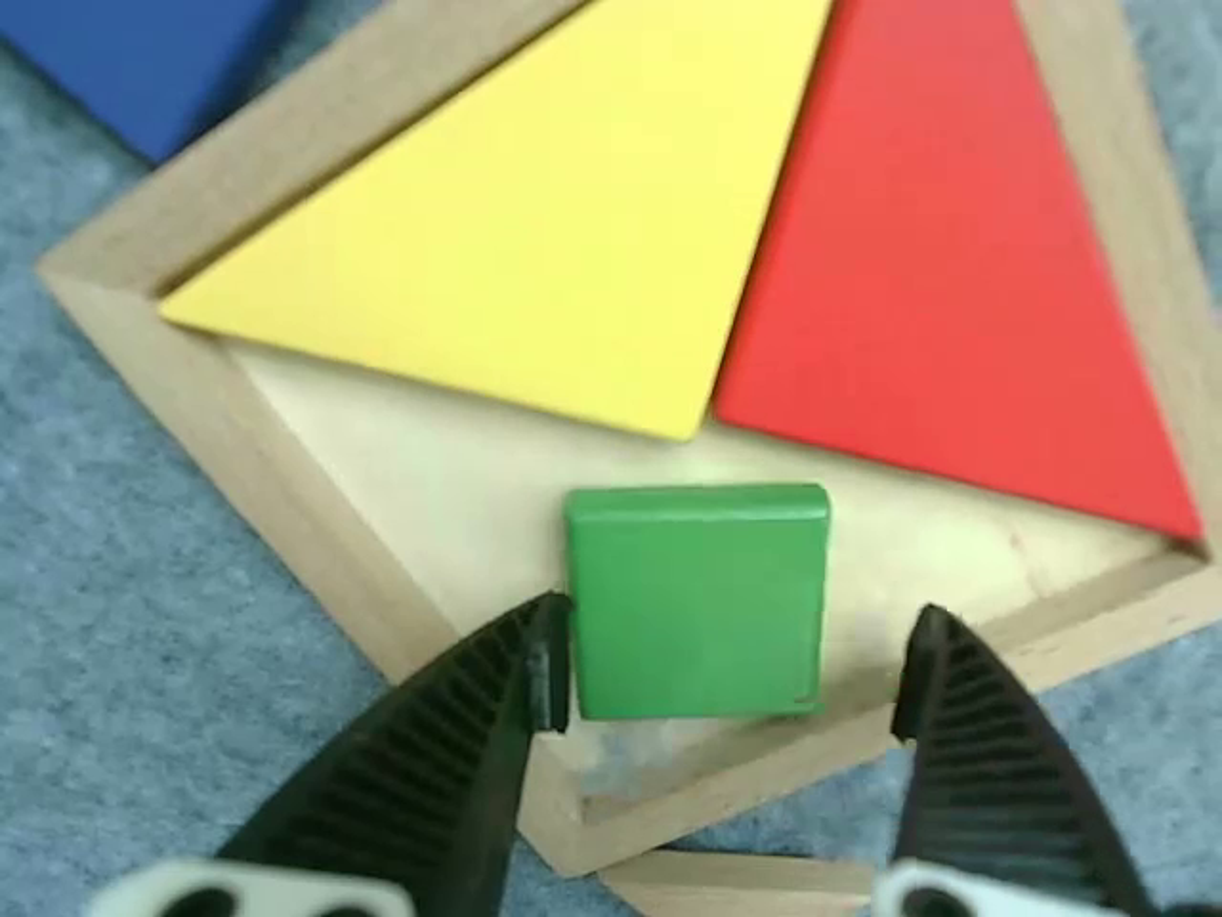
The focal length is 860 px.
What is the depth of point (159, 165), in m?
0.098
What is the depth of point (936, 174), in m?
0.097
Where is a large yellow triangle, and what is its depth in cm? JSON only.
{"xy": [535, 211], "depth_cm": 9.9}
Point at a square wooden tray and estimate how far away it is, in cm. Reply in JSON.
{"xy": [287, 516], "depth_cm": 11.8}
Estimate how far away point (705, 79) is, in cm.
9.3
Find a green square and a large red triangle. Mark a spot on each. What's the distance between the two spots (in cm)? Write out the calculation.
Green square: pixel (697, 602), depth ≈ 11.8 cm
Large red triangle: pixel (955, 287), depth ≈ 10.2 cm
Offset across the image ≈ 5.0 cm
Depth offset = 11.8 - 10.2 = 1.6 cm
Distance = √(offset across the image² + depth offset²) = √(5.0² + 1.6²) = 5.2 cm
